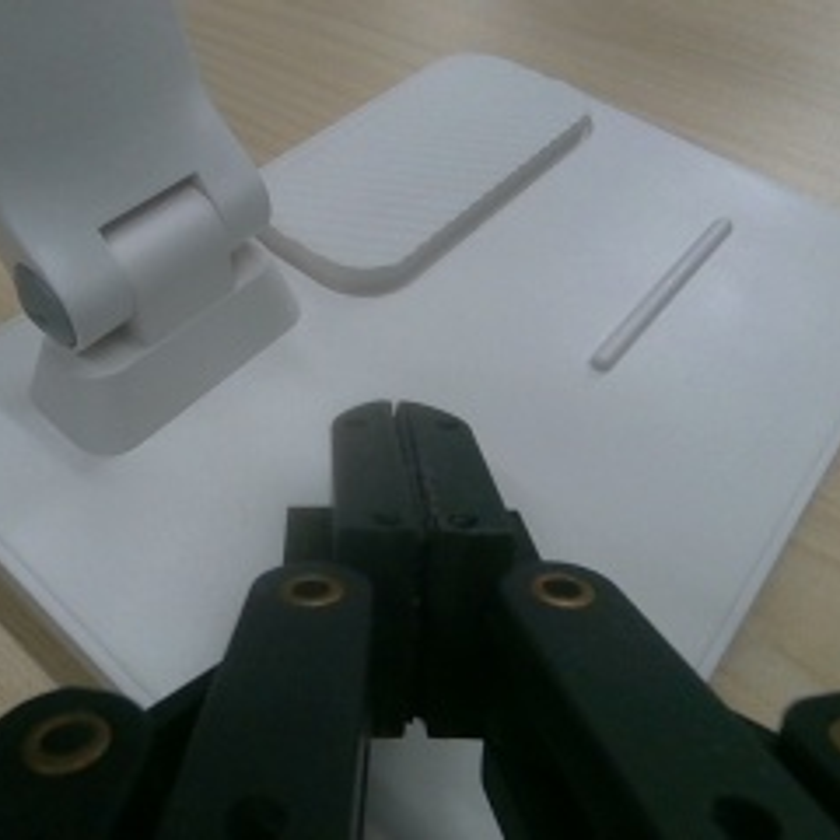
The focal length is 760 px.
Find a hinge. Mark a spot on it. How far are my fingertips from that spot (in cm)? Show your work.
Where the fingertips would meet: pixel (383, 478), depth ≈ 11.2 cm
Hinge: pixel (134, 271), depth ≈ 10.8 cm
Forward = object depth - fingertip depth = 10.8 - 11.2 = -0.4 cm
Right of the fingertips ≈ -3.6 cm
Down from the fingertips ≈ -3.0 cm
Straight-line distance = √(forward² + right² + down²) = √((-0.4)² + (-3.6)² + (-3.0)²) = 4.7 cm
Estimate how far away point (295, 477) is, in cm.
11.9
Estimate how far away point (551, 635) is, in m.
0.064
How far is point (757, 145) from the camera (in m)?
0.208
